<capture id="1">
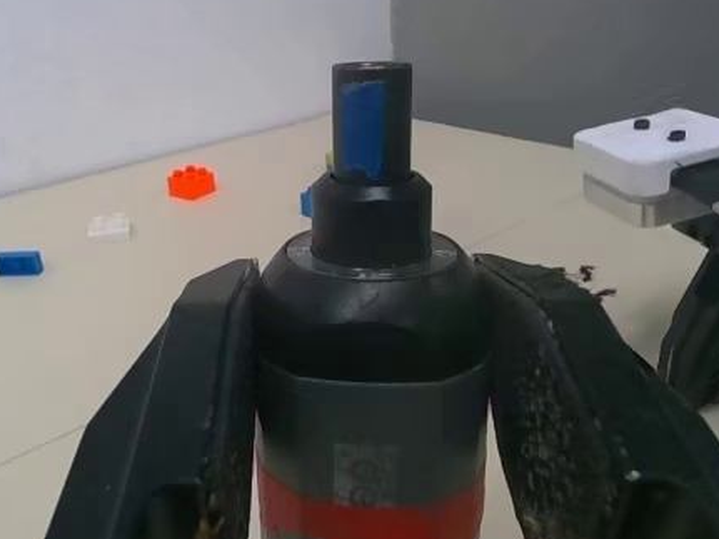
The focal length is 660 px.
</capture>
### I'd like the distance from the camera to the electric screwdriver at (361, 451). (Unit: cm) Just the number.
8.4

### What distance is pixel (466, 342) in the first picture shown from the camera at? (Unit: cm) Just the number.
8.5

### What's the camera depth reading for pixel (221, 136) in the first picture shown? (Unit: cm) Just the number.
75.3

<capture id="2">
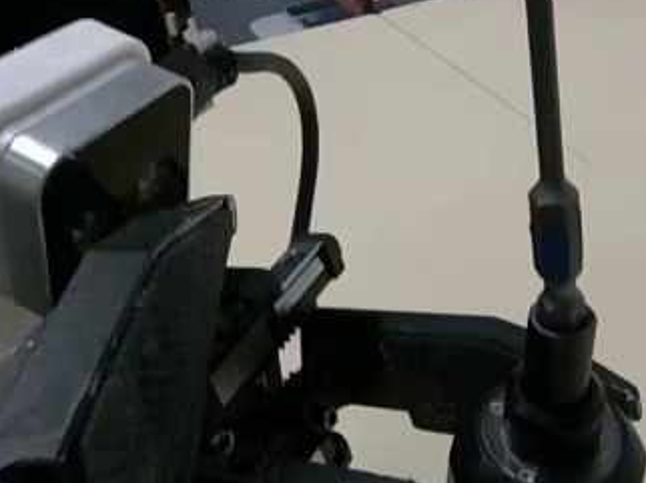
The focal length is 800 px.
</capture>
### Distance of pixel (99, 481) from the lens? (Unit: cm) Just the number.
6.7

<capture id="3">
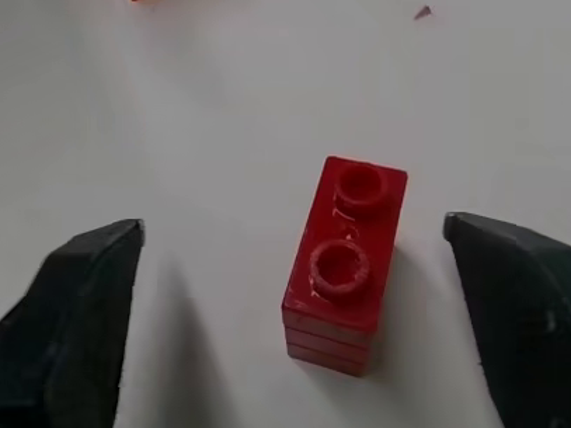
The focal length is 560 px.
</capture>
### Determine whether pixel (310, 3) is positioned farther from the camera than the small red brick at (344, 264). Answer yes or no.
yes

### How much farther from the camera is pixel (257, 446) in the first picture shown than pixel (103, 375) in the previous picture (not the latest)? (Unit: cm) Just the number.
2.8

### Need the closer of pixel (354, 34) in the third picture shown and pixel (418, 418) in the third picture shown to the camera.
pixel (418, 418) in the third picture shown

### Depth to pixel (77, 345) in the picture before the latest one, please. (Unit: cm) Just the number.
7.1

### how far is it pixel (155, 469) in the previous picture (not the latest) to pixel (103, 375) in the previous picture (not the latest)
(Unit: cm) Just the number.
1.5

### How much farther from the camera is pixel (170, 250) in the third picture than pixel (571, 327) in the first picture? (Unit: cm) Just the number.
5.1

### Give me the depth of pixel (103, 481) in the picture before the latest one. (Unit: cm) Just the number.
6.7

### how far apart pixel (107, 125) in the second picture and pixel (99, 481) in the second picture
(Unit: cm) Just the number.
8.0

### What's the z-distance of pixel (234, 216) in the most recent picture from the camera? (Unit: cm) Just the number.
12.9

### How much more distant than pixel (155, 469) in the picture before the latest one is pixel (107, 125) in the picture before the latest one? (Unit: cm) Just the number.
5.6

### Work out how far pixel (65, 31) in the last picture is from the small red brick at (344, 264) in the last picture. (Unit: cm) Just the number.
12.7

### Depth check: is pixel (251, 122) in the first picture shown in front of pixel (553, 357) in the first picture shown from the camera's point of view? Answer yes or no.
no

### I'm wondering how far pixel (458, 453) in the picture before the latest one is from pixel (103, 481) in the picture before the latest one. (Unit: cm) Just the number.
7.3

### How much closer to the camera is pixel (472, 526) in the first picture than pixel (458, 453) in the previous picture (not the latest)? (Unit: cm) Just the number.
3.0

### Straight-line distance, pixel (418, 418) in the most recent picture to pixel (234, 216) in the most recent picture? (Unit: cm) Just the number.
5.7

